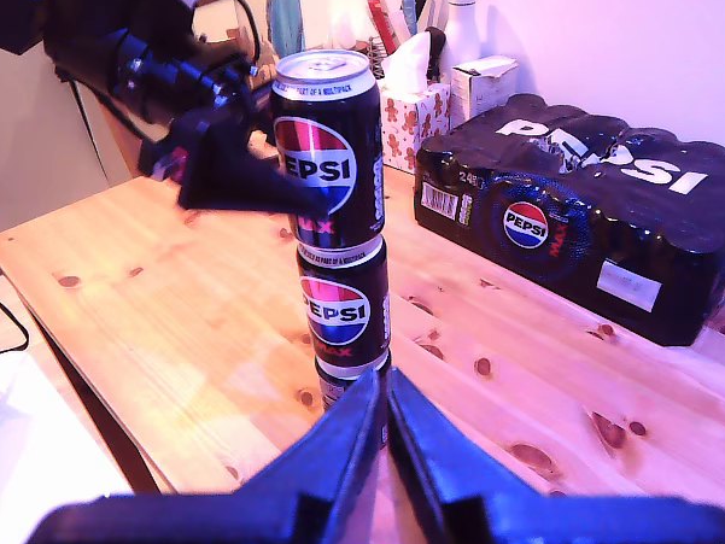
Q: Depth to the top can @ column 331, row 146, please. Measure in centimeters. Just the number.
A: 30.0
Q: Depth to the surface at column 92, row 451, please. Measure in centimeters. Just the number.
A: 51.9
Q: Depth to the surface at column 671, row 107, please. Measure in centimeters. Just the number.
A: 72.0
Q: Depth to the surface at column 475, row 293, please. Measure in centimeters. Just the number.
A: 66.0
